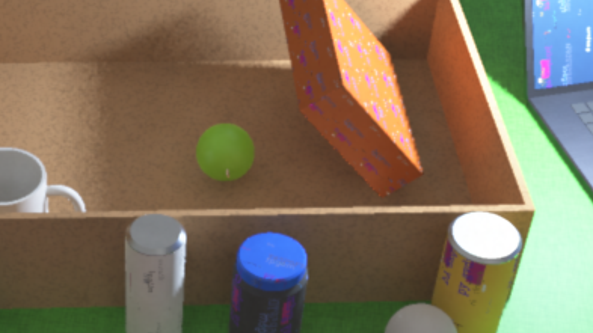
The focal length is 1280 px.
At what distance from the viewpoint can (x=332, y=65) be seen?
4.273ft

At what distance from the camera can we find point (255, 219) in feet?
3.863

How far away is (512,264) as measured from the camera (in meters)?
1.169

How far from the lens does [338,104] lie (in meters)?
1.288

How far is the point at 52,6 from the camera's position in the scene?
4.795 ft

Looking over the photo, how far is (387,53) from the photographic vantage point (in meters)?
1.512
